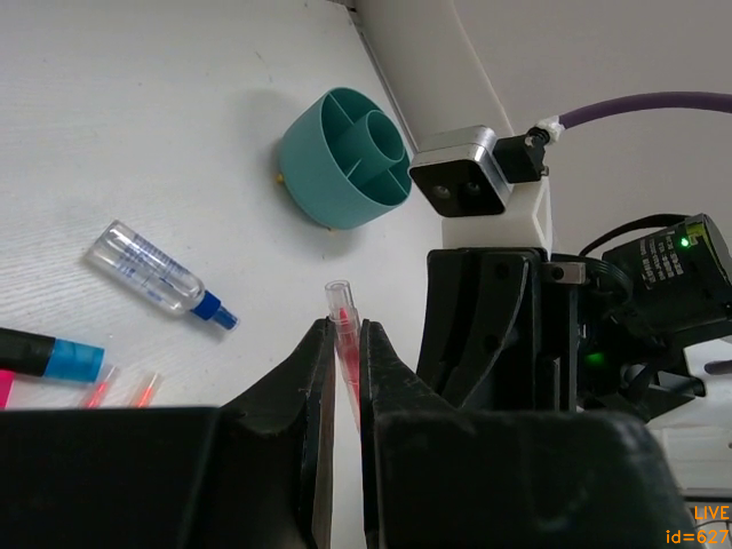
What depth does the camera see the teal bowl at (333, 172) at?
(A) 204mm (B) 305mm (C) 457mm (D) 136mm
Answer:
(C)
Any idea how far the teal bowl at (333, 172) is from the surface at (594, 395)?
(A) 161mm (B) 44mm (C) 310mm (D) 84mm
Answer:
(C)
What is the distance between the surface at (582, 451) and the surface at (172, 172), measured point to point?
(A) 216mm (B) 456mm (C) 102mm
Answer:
(B)
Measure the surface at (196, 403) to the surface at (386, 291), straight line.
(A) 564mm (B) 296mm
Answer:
(B)
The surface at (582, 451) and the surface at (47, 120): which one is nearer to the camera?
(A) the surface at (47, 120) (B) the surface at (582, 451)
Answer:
(B)
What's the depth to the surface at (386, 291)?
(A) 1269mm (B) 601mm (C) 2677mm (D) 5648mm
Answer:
(B)
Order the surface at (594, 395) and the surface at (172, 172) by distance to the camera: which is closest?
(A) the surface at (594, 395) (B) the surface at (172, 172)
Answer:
(A)
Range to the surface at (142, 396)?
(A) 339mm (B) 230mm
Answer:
(A)
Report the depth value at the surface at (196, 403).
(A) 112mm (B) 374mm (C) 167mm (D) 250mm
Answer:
(B)
